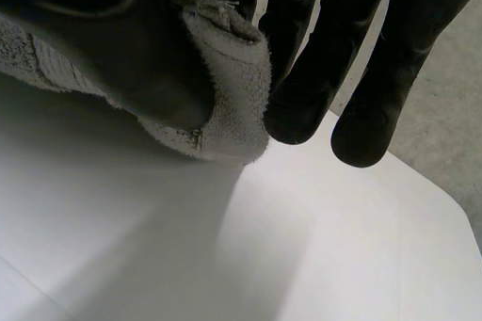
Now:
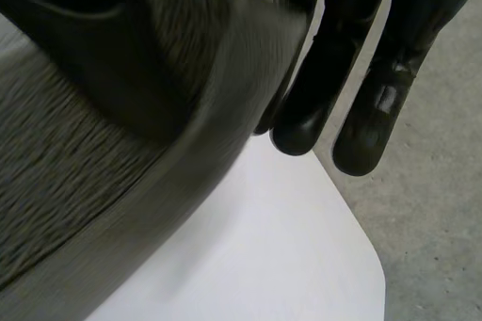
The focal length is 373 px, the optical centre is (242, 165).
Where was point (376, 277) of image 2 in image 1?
[455, 211]
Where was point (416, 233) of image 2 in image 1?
[475, 165]
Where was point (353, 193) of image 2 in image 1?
[407, 152]
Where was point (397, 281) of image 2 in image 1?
[477, 212]
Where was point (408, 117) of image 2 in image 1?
[425, 74]
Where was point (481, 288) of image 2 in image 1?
out of view
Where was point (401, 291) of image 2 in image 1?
out of view
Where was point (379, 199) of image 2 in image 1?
[431, 148]
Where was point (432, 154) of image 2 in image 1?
[458, 95]
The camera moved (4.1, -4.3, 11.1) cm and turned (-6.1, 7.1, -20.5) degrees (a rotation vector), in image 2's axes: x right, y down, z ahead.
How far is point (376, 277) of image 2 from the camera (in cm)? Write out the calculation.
Same point in image 1: (455, 211)
Lens distortion: small
Corrected for the turn = (455, 211) rotated by (6.1, -7.1, 20.5) degrees = (375, 229)
Parallax in y = 229 - 277 = -48 px
Pixels from centre = 229 - 165 = 64 px
Depth = (focal length · move down - pixels from centre · move ahead) / parallax = (373 · (-4.3) - 64 · 11.1) / (-48) = (-1603.9 - 710.4) / (-48) = -2314.3 / (-48) = 48.2 cm
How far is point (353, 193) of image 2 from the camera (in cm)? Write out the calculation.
Same point in image 1: (407, 152)
Lens distortion: small
Corrected for the turn = (407, 152) rotated by (6.1, -7.1, 20.5) degrees = (357, 163)
Parallax in y = 163 - 193 = -30 px
Pixels from centre = 163 - 165 = -2 px
Depth = (focal length · move down - pixels from centre · move ahead) / parallax = (373 · (-4.3) - (-2) · 11.1) / (-30) = (-1603.9 - (-22.2)) / (-30) = -1581.7 / (-30) = 52.7 cm
